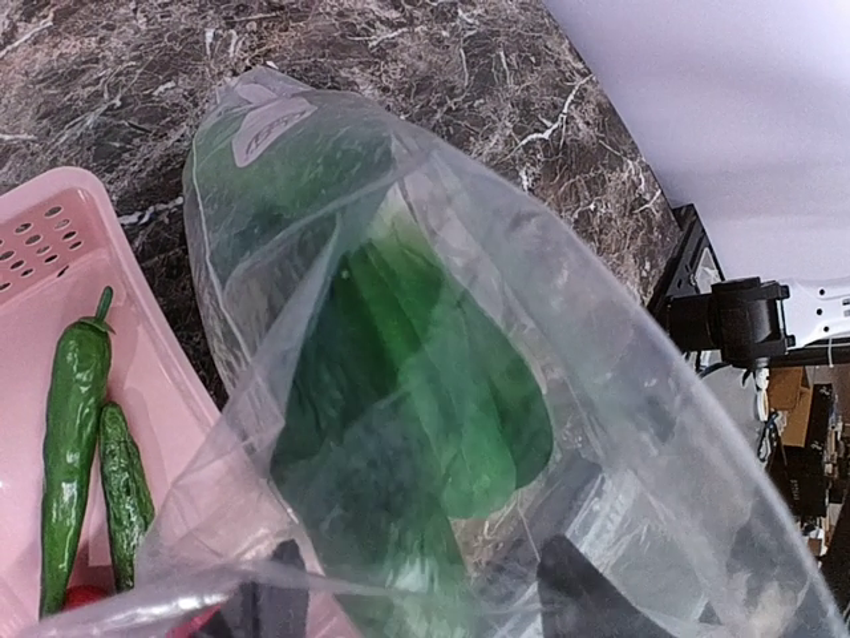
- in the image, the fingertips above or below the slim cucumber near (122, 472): below
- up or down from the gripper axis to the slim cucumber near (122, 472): down
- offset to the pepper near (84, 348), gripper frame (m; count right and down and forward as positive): (-0.151, -0.007, +0.084)
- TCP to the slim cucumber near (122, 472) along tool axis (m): 0.069
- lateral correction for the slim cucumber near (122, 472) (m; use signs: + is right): -0.140
